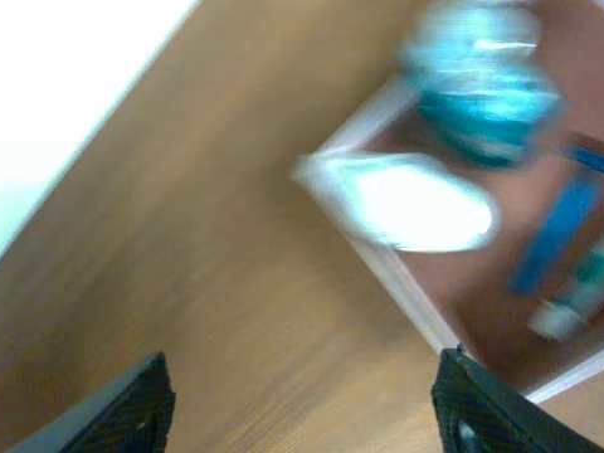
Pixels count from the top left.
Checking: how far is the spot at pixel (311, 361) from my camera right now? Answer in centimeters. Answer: The camera is 35.3 cm from the spot at pixel (311, 361).
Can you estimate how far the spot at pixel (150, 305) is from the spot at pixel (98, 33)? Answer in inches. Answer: About 11.8 in apart.
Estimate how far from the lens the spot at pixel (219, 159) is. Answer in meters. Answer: Roughly 0.393 m from the viewpoint.
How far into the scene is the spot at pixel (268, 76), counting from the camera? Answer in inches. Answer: 14.7 in.
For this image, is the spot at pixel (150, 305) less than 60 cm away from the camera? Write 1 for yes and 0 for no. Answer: 1
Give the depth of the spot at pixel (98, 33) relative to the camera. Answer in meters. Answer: About 0.446 m from the camera.
